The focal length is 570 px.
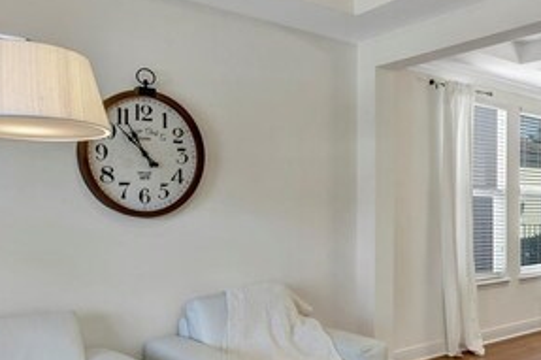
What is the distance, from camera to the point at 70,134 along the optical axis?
2193 millimetres

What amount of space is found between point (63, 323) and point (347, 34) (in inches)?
103

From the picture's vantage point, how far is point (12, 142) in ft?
9.51

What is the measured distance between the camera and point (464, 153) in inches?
194

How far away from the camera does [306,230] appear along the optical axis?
395 cm

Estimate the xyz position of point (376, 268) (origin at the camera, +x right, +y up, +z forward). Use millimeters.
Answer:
(771, -644, 4065)

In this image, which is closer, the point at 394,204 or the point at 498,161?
the point at 394,204

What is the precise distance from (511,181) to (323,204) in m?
2.46

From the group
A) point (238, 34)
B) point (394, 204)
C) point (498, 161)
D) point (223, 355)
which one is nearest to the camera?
point (223, 355)

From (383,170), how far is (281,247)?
0.97 meters

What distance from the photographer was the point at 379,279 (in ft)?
13.4

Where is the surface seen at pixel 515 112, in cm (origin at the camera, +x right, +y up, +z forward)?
(245, 67, 557)

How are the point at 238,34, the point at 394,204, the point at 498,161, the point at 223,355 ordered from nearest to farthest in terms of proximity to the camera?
the point at 223,355
the point at 238,34
the point at 394,204
the point at 498,161

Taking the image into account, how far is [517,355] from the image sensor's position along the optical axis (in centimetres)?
477

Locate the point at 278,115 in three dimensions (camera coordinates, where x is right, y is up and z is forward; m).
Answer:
(0.06, 0.42, 3.85)

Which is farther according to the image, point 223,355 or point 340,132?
point 340,132

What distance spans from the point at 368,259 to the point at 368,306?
34 cm

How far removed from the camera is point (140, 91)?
3230mm

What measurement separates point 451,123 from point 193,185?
8.42 ft

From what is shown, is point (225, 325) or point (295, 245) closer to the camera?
point (225, 325)

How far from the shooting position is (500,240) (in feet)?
17.7

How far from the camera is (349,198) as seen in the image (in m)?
4.22

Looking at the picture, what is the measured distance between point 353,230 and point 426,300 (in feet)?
3.61
